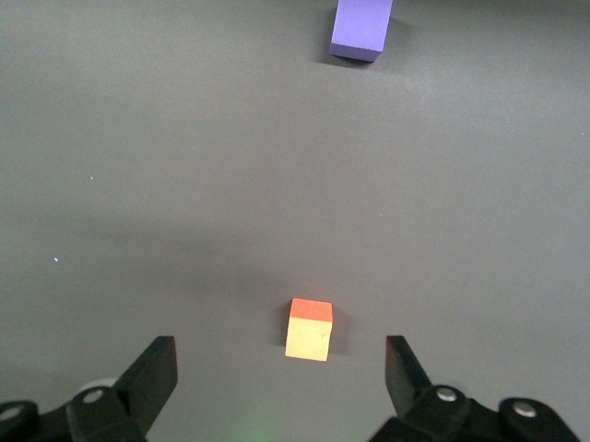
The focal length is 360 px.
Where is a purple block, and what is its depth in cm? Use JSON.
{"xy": [362, 27], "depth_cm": 40.7}
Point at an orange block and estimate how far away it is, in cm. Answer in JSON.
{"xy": [309, 331], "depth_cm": 49.6}
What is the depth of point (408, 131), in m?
0.485
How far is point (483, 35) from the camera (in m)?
0.454
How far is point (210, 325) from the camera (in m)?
0.567
